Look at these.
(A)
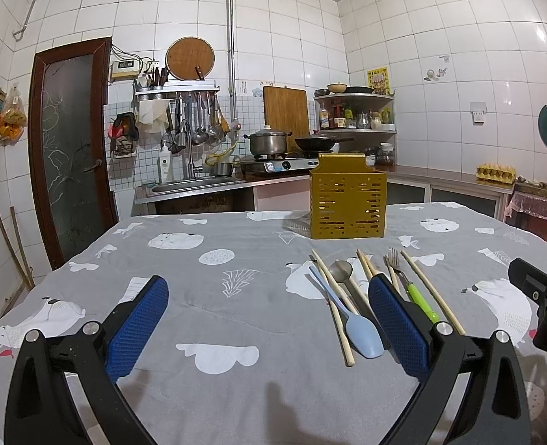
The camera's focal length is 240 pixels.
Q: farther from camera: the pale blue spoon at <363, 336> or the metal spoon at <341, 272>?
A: metal spoon
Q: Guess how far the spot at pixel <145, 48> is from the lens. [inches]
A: 47.5
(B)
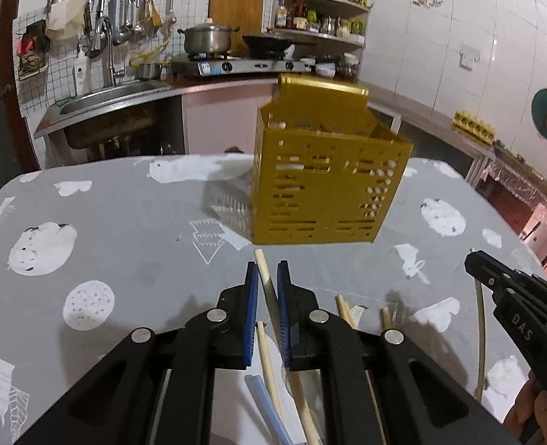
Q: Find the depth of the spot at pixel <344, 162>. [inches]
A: 8.3
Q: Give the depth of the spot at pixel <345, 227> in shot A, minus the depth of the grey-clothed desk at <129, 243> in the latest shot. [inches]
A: 9.0
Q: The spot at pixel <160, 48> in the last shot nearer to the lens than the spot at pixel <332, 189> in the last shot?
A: No
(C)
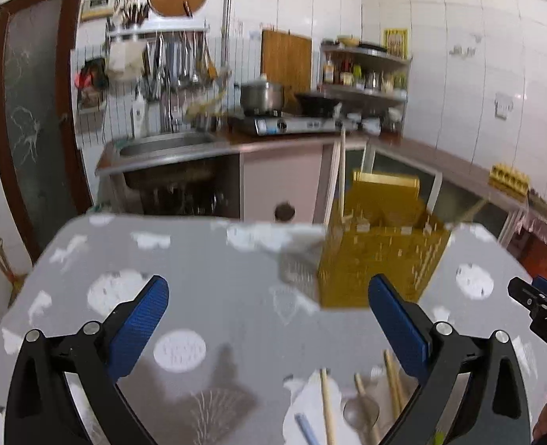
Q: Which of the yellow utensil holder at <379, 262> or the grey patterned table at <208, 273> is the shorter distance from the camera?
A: yellow utensil holder
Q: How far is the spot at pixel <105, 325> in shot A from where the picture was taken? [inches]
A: 2.5
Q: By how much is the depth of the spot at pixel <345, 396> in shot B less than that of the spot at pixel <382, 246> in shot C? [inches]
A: 8.3
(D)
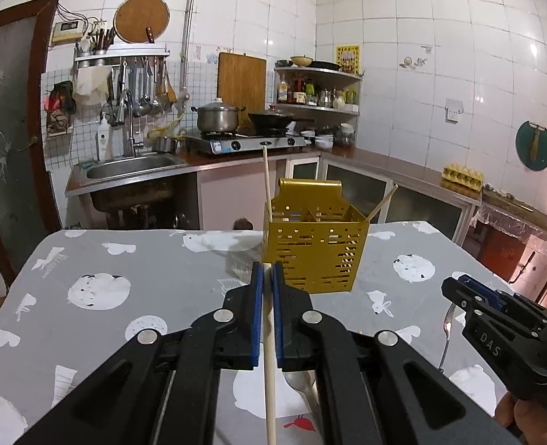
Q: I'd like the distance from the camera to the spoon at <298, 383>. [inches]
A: 9.2
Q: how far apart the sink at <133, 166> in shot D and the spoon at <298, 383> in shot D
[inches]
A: 45.3
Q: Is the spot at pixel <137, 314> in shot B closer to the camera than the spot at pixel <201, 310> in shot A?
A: Yes
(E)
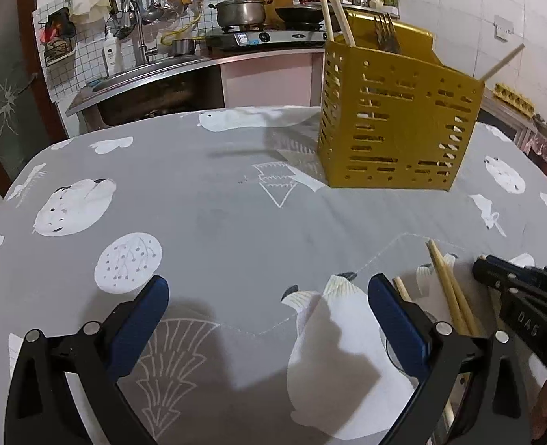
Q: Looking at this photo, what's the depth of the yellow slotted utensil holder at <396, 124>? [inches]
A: 6.9
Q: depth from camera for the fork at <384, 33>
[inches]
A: 6.7
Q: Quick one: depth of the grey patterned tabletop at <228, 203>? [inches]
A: 8.1
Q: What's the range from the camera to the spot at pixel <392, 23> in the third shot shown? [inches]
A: 54.1
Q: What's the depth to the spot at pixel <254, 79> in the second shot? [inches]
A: 39.9
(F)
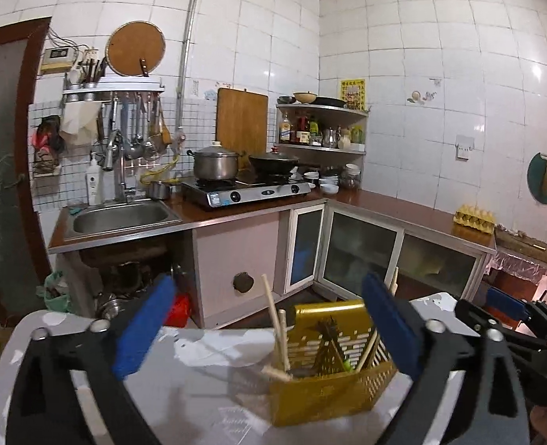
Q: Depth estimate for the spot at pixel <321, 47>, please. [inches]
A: 74.7
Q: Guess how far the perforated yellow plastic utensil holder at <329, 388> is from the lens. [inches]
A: 8.8
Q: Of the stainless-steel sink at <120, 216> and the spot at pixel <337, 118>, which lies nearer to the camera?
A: stainless-steel sink at <120, 216>
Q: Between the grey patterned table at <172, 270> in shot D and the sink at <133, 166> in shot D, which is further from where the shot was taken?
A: sink
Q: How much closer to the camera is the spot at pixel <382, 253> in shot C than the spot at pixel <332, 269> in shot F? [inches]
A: 54.9
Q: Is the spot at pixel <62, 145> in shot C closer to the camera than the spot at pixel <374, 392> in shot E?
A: No
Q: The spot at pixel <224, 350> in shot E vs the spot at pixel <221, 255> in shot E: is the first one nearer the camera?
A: Yes
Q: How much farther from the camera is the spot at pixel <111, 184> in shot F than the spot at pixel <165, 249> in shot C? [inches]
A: 30.0
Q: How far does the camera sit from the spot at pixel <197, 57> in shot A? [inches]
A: 55.4
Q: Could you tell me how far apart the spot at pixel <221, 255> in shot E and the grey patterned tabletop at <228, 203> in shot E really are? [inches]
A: 2.1
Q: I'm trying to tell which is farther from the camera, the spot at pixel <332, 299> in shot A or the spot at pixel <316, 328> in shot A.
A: spot at pixel <332, 299> in shot A
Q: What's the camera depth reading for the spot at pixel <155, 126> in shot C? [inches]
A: 48.4
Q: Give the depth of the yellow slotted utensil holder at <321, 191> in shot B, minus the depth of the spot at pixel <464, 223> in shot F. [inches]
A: -36.0
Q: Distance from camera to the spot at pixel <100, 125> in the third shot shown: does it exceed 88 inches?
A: No
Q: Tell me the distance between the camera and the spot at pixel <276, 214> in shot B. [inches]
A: 9.5
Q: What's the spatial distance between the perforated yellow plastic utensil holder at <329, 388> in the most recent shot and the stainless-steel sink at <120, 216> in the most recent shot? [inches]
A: 42.2
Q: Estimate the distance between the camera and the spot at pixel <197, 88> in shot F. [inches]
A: 52.2
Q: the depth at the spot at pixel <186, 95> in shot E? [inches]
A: 34.3
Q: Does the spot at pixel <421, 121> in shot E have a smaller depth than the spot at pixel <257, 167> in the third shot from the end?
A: Yes
